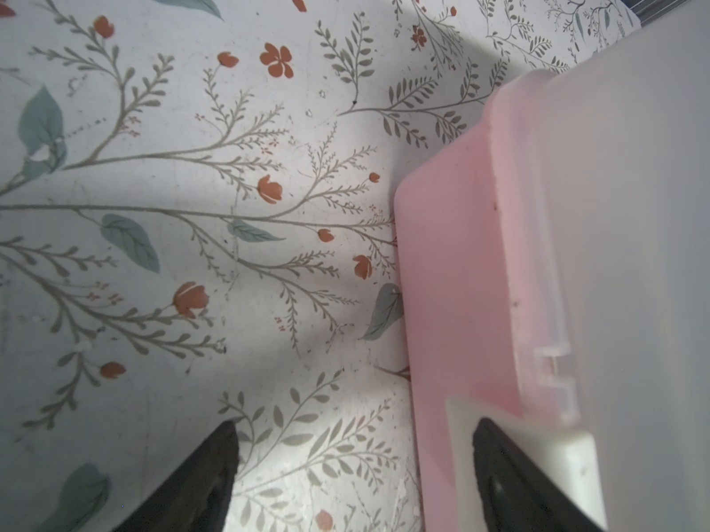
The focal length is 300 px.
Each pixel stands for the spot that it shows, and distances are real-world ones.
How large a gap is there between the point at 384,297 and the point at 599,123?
4.14 inches

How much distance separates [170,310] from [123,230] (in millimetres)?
30

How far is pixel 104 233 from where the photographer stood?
0.334 ft

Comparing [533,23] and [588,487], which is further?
[533,23]

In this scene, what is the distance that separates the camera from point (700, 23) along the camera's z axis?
6.3cm

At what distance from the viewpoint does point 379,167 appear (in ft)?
0.54

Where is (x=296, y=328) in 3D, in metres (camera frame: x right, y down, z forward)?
(-0.025, 0.026, 0.131)

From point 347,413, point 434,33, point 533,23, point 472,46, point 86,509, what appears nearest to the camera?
point 86,509

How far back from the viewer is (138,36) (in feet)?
0.38

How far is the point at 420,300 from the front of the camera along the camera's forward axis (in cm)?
14.4

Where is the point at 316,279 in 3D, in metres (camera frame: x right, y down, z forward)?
(-0.018, 0.006, 0.138)

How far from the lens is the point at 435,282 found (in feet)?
0.43

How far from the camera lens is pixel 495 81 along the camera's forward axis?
0.775 ft

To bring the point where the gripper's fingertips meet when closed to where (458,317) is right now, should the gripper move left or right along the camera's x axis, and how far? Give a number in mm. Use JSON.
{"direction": "right", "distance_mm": 42}

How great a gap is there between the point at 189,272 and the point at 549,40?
379 mm

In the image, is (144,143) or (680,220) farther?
(144,143)

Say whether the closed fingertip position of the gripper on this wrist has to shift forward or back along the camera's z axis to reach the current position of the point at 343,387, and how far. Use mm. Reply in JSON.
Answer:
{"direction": "forward", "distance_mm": 44}

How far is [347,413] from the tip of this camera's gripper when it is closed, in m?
0.04

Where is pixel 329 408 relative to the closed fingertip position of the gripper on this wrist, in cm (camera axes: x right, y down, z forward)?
(-1.1, 0.9, 4.0)

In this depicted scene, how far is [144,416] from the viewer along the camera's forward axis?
10.1cm

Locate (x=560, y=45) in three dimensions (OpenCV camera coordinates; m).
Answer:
(0.211, -0.212, 0.306)

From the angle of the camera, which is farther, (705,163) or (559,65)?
(559,65)

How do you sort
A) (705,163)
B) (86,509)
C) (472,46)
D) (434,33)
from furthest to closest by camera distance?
(472,46)
(434,33)
(86,509)
(705,163)

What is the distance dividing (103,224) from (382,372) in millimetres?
127

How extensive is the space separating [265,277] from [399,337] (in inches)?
2.97

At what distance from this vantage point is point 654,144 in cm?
6.8

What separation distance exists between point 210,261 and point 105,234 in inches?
1.31
